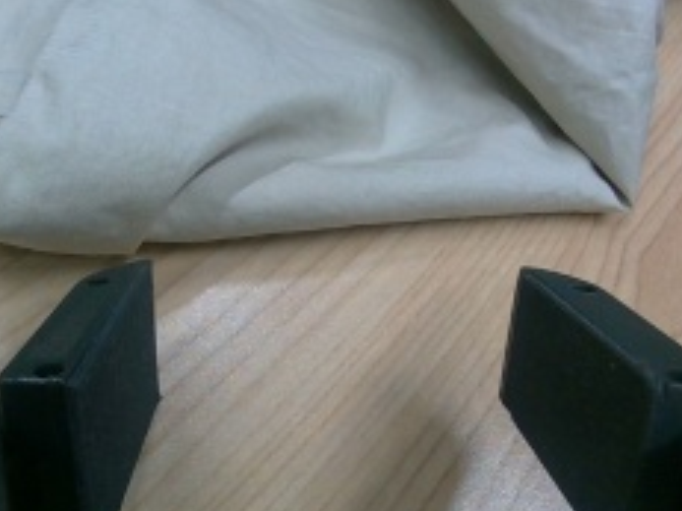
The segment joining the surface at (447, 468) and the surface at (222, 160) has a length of 2.6 in.
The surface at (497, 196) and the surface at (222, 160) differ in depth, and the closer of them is the surface at (222, 160).
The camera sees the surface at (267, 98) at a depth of 4.7 in.
